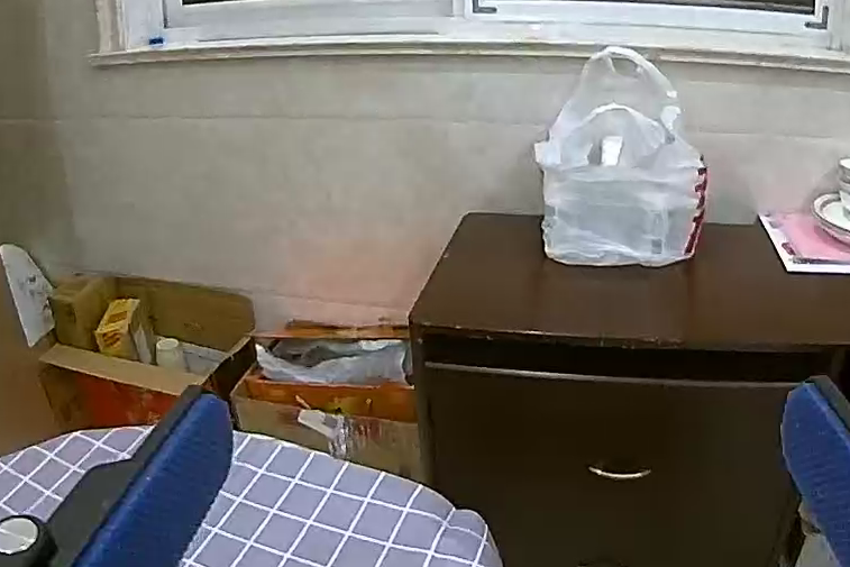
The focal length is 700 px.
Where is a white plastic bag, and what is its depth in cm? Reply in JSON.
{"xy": [625, 176], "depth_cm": 99.6}
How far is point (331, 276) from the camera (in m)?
1.395
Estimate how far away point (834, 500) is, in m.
0.089
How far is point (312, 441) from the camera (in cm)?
117.8
